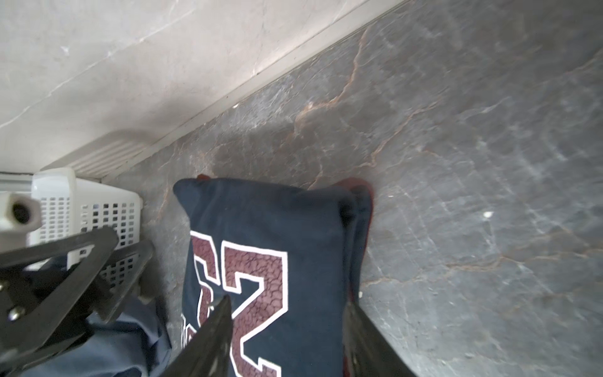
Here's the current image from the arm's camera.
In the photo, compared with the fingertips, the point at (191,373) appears lower.
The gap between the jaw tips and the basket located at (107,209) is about 38 cm.
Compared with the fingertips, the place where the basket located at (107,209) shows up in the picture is higher.
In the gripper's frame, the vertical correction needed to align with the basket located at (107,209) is 9 cm down.
